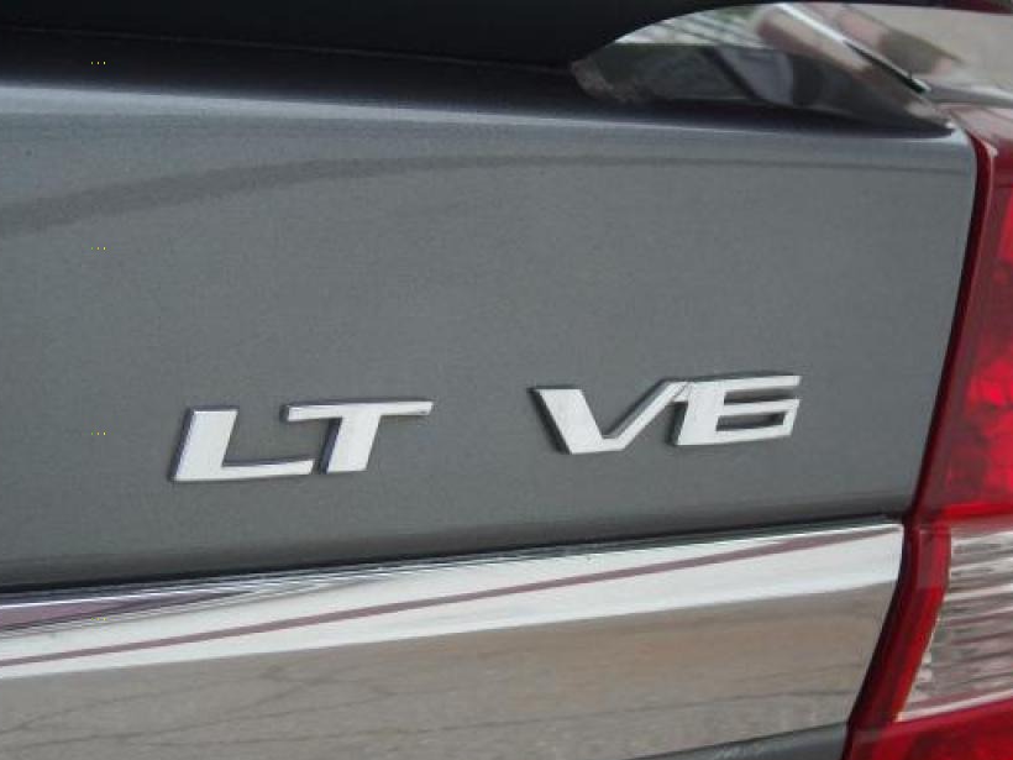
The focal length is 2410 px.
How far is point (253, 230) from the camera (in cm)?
61.5
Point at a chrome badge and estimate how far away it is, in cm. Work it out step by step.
Pixel: (562, 417)
Endpoints: (177, 457), (799, 402)
Size in the image = sqrt((799 - 177)**2 + (457 - 402)**2) = 624 px
Actual size ~ 17.0 cm
Distance from the camera = focal length * actual size / size in the image = 2410 * 17.0 / 624 = 65.7 cm
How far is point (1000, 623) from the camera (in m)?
0.735
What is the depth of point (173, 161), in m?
0.607
